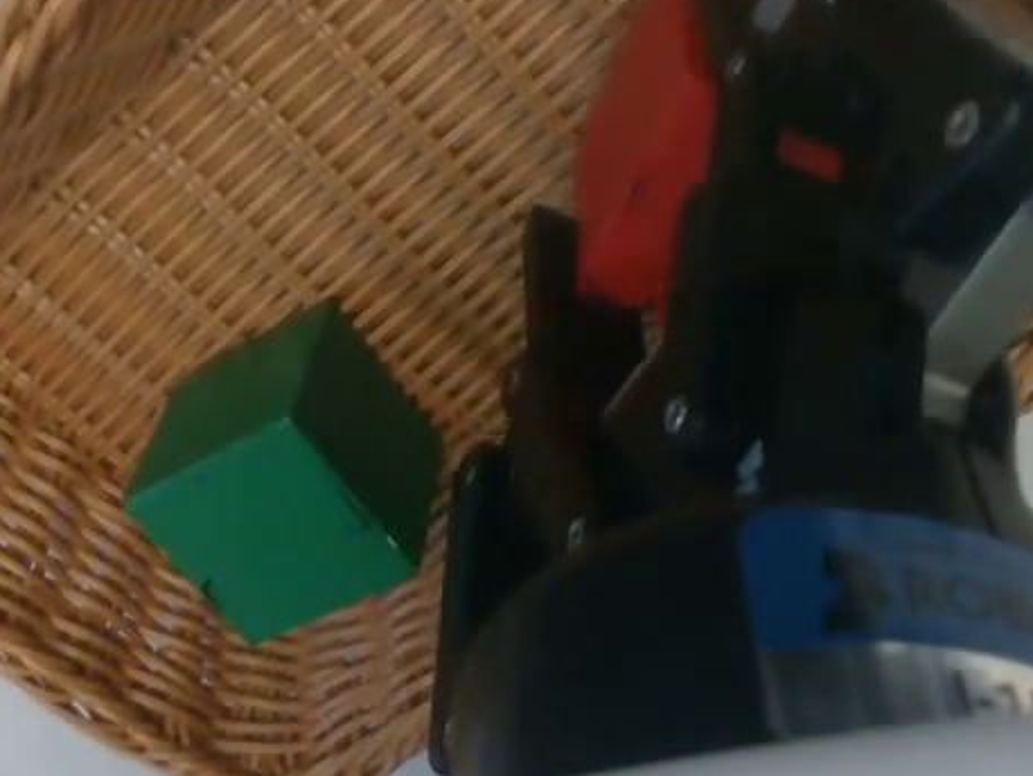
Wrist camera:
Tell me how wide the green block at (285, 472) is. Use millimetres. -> Approximately 68 mm.
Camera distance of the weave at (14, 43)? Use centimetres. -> I'd estimate 26.3 cm.
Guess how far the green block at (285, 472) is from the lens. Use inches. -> Around 11.8 in.
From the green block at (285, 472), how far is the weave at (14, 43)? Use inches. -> Roughly 4.1 in in a straight line.
